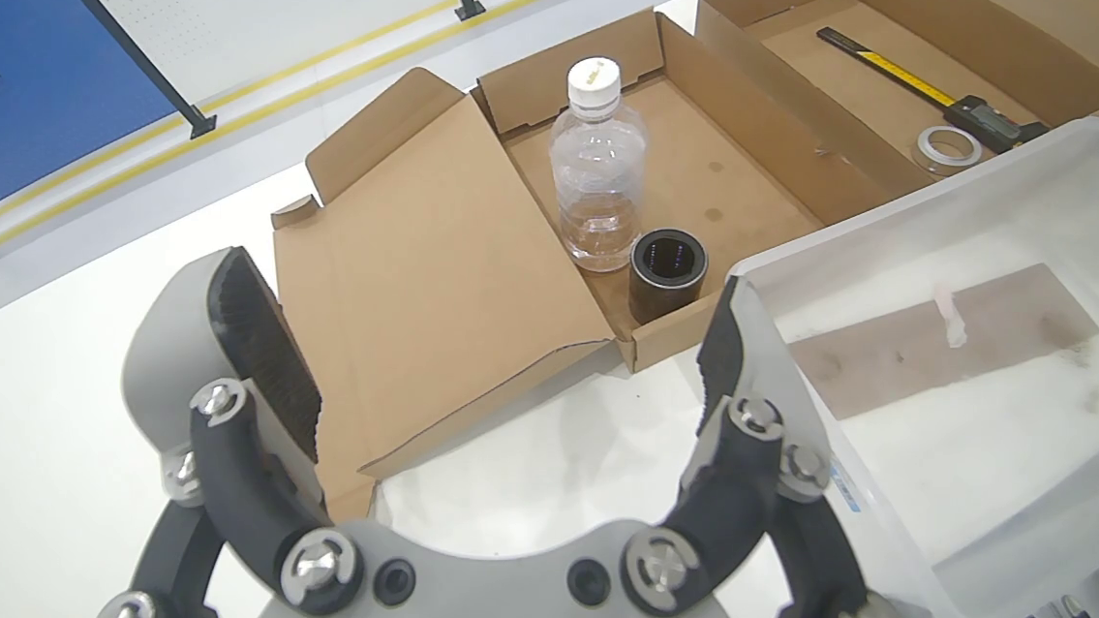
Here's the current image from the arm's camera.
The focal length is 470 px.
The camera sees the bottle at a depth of 29.6 cm.
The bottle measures 6.1 cm across.
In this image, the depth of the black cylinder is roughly 33.8 cm.
